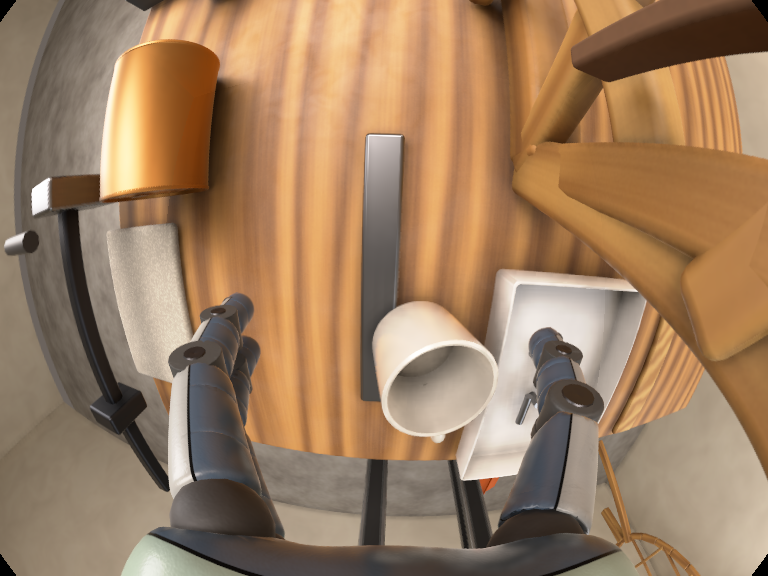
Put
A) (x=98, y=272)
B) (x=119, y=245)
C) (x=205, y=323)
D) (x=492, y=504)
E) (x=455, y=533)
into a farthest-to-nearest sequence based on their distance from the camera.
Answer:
(x=492, y=504), (x=455, y=533), (x=98, y=272), (x=119, y=245), (x=205, y=323)

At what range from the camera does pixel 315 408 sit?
12.21 inches

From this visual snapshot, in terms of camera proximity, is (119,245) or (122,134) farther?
(119,245)

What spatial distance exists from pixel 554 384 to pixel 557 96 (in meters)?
0.173

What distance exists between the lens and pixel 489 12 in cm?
17.3

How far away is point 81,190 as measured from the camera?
0.153m

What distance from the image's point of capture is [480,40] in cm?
18.6

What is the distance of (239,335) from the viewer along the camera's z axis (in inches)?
4.03

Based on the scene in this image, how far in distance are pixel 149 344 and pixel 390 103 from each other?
0.412 m

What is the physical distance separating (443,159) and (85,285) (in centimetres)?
40.3

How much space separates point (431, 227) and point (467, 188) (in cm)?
4.9

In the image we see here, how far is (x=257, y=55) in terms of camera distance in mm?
195

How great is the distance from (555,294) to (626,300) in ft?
0.346

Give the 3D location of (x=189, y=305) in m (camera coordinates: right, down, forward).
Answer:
(-0.230, 0.021, 0.277)

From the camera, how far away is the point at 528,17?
137mm

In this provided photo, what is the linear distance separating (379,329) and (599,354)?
0.920 ft

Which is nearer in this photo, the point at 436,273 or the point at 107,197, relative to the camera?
the point at 107,197

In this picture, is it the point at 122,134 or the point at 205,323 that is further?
the point at 122,134

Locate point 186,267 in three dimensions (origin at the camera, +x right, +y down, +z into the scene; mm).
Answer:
(-223, -23, 264)

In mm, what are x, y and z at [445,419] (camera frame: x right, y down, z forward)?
(52, 110, 215)

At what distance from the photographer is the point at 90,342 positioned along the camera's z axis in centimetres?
19.2

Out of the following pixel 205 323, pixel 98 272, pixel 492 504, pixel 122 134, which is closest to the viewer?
pixel 205 323

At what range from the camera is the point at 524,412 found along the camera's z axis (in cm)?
26.9
